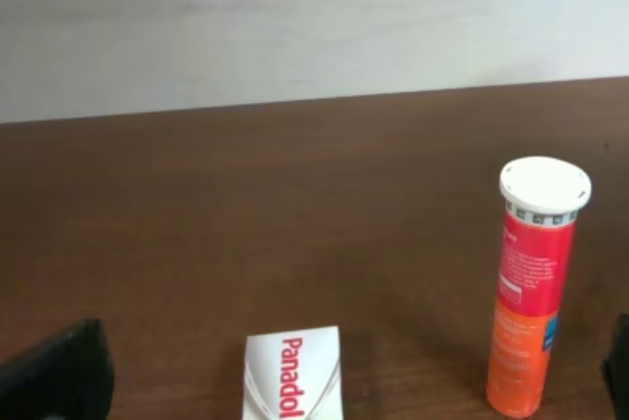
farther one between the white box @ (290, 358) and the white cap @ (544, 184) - the white box
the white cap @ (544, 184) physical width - 34 millimetres
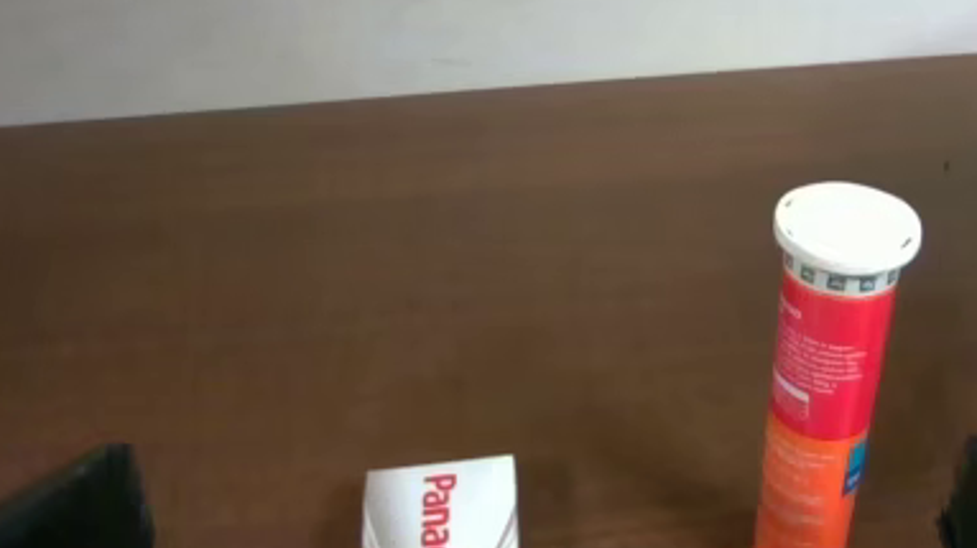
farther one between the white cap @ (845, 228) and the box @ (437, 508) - the box
